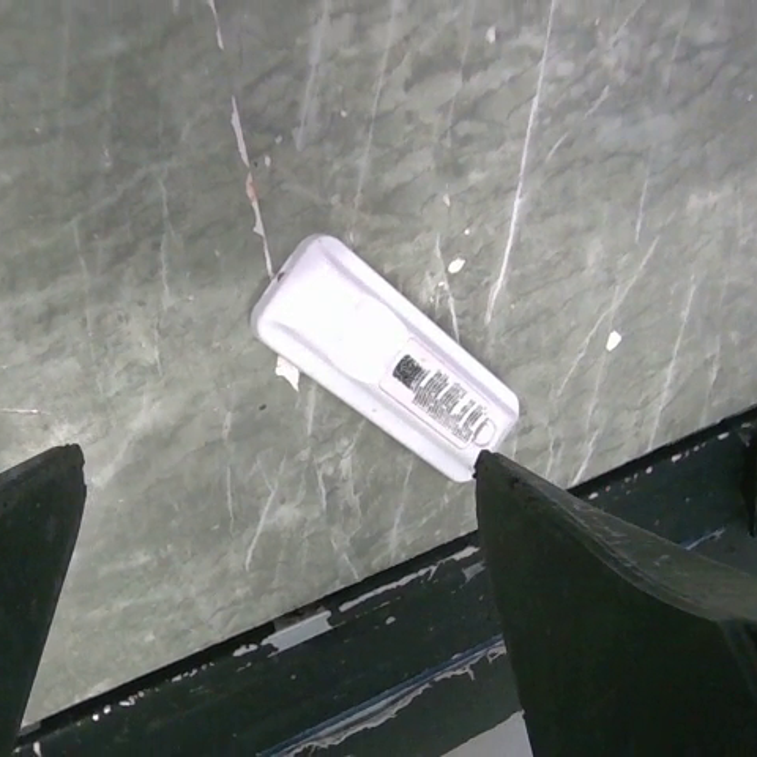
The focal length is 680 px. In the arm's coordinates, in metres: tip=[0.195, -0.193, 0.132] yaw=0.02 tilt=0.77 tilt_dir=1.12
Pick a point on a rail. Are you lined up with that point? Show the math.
Rail: at (671, 492)
Where the gripper would land, going straight down: (157, 363)
Gap right in the picture ≈ 0.291 m
Gap up in the picture ≈ -0.095 m
Picture right, in the arm's axes = (cos(yaw), sin(yaw)) = (cos(0.02), sin(0.02)) = (1.000, 0.020)
Picture up, in the arm's axes = (-sin(yaw), cos(yaw)) = (-0.020, 1.000)
Move = gap right × picture right + gap up × picture up = 0.291 × (1.000, 0.020) + (-0.095) × (-0.020, 1.000) = (0.293, -0.089) m
Goal = tip + move = (0.195, -0.193) + (0.293, -0.089) = (0.488, -0.282) m
Length of the move = √(0.293² + (-0.089)²) = 0.306 m
Lined up (within 0.02 m)? 0.306 ≥ 0.02, so no
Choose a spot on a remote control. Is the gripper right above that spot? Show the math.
Remote control: at (384, 357)
Where the gripper would land, going straight down: (157, 363)
Gap right in the picture ≈ 0.085 m
Gap up in the picture ≈ 0.001 m
Picture right, in the arm's axes = (cos(yaw), sin(yaw)) = (cos(0.02), sin(0.02)) = (1.000, 0.020)
Picture up, in the arm's axes = (-sin(yaw), cos(yaw)) = (-0.020, 1.000)
Move = gap right × picture right + gap up × picture up = 0.085 × (1.000, 0.020) + 0.001 × (-0.020, 1.000) = (0.085, 0.003) m
Goal = tip + move = (0.195, -0.193) + (0.085, 0.003) = (0.280, -0.190) m
Length of the move = √(0.085² + 0.003²) = 0.085 m
Lined up (within 0.02 m)? 0.085 ≥ 0.02, so no
